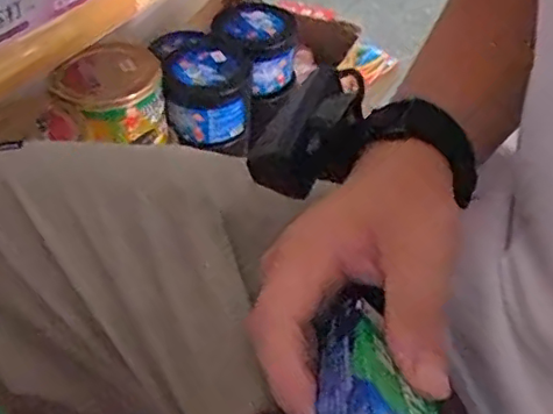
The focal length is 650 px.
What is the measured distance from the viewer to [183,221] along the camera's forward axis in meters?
0.41

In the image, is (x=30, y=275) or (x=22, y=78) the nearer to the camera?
(x=30, y=275)

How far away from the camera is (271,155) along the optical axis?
0.33 meters

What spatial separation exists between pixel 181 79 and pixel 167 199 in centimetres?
48.3

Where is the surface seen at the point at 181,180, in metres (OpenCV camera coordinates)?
(-0.065, -0.018, 0.433)

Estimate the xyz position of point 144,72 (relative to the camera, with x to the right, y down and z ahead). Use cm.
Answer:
(-16.5, -16.9, 79.7)

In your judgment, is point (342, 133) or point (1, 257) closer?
point (342, 133)

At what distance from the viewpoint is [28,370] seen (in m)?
0.43

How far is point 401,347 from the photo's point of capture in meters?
0.23

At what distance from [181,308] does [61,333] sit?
8.9 centimetres

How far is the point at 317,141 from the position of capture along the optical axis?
33.3cm

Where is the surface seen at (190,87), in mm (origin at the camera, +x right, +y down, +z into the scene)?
(-117, -162, 869)

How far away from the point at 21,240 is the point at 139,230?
8.1 centimetres

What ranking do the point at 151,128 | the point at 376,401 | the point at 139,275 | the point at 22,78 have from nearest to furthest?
1. the point at 376,401
2. the point at 139,275
3. the point at 22,78
4. the point at 151,128

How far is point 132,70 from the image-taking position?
32.19 inches

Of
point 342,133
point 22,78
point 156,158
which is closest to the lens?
point 342,133

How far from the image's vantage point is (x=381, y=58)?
53.83 inches

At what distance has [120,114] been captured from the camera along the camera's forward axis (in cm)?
74.9

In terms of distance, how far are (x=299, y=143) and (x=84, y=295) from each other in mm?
187

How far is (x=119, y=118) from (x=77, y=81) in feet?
0.24

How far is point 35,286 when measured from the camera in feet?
1.39

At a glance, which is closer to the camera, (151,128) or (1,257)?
(1,257)

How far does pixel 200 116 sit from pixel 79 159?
412 mm
